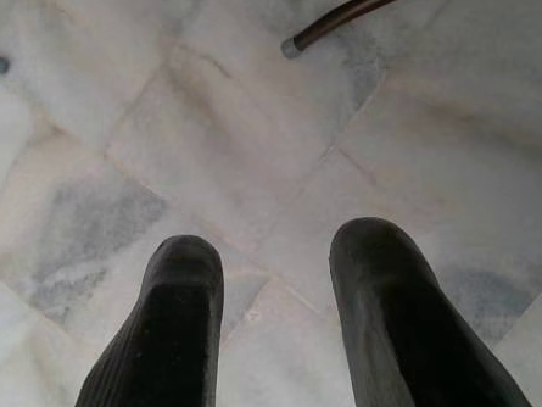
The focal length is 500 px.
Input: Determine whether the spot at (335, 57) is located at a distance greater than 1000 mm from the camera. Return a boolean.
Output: false
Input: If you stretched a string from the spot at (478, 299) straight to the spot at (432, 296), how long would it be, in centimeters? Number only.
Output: 60.1
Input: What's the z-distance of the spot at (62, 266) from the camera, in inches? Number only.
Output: 27.7
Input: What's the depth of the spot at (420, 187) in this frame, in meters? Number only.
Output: 0.642
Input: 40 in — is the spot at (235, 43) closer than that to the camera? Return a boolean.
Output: true
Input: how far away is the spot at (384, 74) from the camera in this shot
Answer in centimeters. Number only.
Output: 66.6
